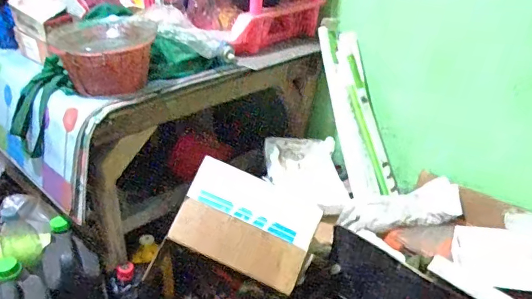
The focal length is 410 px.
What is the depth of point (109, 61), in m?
0.775
